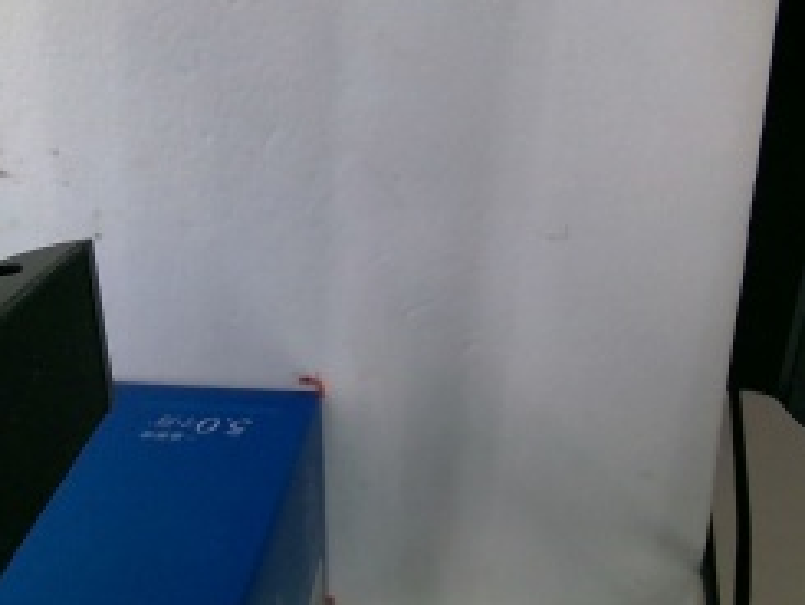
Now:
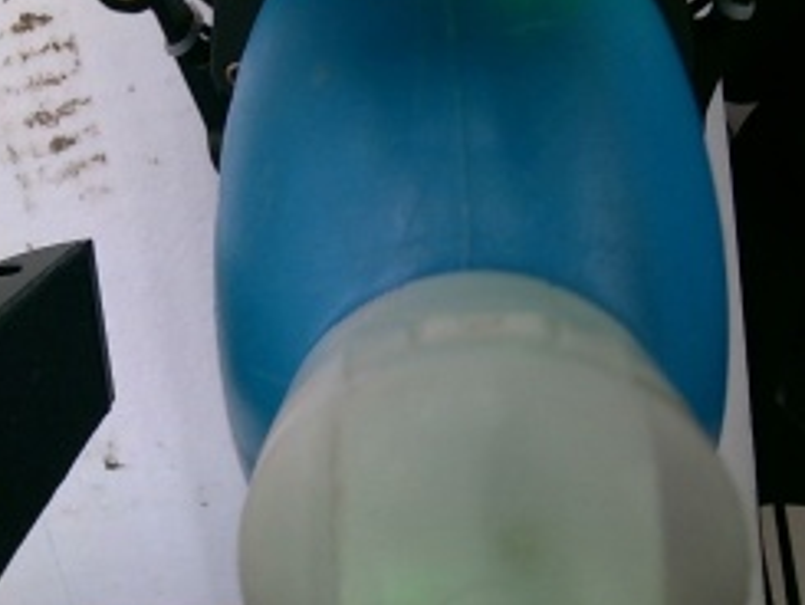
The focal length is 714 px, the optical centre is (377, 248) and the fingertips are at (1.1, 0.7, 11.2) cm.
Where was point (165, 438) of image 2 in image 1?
[61, 146]
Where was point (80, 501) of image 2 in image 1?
out of view
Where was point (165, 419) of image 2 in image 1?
[62, 123]
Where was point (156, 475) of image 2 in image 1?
[44, 191]
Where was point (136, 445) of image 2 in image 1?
[25, 150]
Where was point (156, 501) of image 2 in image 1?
[41, 223]
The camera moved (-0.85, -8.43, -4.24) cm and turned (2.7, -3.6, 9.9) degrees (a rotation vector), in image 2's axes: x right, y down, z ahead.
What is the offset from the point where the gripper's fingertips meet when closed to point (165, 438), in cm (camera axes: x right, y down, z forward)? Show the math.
Match in image 1: (61, 146)
Lens distortion: small
With the camera's turn undone = (61, 146) rotated by (-2.7, 3.6, -9.9) degrees = (105, 232)
Disparity in y = 232 - 438 = -206 px
Pixels from centre = 232 - 248 = -16 px
Depth = (focal length × move down - pixels from centre × move ahead) / disparity = (714 × (-8.43) - (-16) × (-4.24)) / (-206) = (-6019.02 - 67.84) / (-206) = -6086.86 / (-206) = 29.5 cm
Right of the camera = (x - centre x) × depth / focal length = (165 - 377) × 29.5 / 714 = -8.8 cm
Down from the camera = (y - centre y) × depth / focal length = (438 - 248) × 29.5 / 714 = 7.9 cm
From the fingertips = (right, down, depth) - fingertips = (-8.8, 7.9, 29.5) - (1.1, 0.7, 11.2) = (-9.9, 7.2, 18.3) cm
Would closing now pinch that exact spot? no
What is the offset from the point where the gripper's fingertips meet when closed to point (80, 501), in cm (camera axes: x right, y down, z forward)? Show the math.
Match in image 1: out of view, so can't triangulate
Depth ≈ 30.4 cm
Right of the camera ≈ -12.8 cm
Down from the camera ≈ 10.9 cm
From the fingertips = (right, down, depth) - fingertips = (-12.8, 10.9, 30.4) - (1.1, 0.7, 11.2) = (-13.9, 10.2, 19.2) cm
Would closing now pinch that exact spot? no
